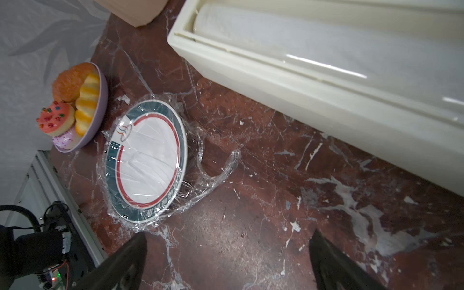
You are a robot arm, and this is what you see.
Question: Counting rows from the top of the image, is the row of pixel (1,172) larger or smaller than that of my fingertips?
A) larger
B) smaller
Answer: B

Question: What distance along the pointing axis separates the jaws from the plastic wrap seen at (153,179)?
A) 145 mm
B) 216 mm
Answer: A

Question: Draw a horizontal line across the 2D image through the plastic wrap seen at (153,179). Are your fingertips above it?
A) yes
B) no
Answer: B

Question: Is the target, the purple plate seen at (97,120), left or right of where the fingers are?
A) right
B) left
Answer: B

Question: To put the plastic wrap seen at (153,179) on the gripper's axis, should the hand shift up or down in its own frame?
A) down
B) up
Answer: A

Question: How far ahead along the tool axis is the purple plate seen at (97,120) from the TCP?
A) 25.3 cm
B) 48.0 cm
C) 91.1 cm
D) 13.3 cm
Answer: A

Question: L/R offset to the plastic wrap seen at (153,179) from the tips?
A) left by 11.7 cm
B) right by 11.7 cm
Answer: A

